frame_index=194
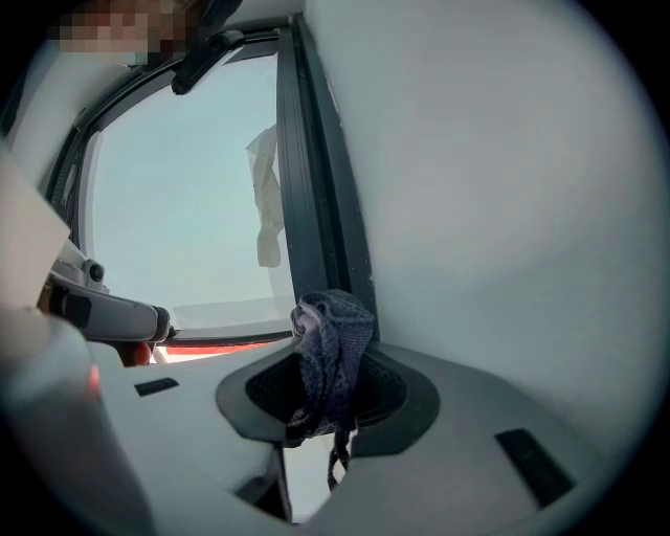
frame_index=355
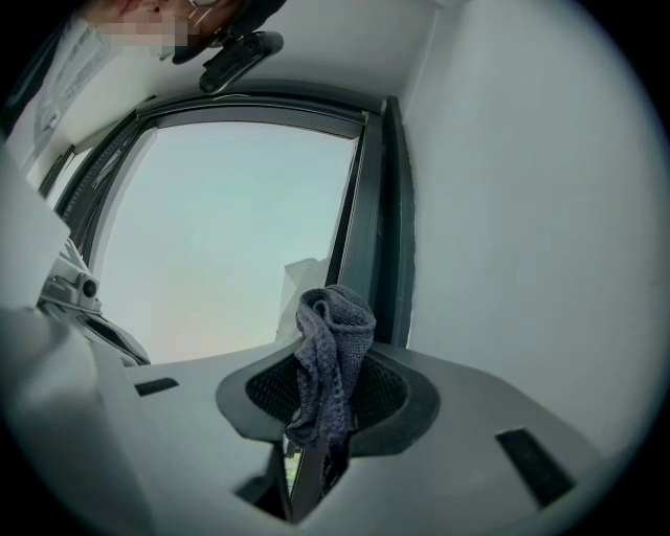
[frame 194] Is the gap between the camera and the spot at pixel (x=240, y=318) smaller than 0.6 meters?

yep

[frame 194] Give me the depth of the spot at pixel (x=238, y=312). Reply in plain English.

From where the picture was taken, the spot at pixel (x=238, y=312) is about 0.306 meters away.

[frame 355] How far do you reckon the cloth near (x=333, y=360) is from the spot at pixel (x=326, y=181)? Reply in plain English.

The direct distance between the cloth near (x=333, y=360) and the spot at pixel (x=326, y=181) works out to 0.360 meters.

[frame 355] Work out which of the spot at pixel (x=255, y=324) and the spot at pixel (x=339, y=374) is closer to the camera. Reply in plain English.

The spot at pixel (x=255, y=324) and the spot at pixel (x=339, y=374) differ in depth, and the closer of them is the spot at pixel (x=339, y=374).

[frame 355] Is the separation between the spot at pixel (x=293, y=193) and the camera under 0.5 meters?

yep

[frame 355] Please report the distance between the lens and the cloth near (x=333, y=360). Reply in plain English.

The cloth near (x=333, y=360) lies at roughly 0.078 meters from the camera.

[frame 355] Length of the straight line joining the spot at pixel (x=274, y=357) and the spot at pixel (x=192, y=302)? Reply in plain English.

The real-world distance between the spot at pixel (x=274, y=357) and the spot at pixel (x=192, y=302) is approximately 0.323 meters.

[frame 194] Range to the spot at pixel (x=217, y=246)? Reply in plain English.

The spot at pixel (x=217, y=246) appears at a camera distance of 0.281 meters.

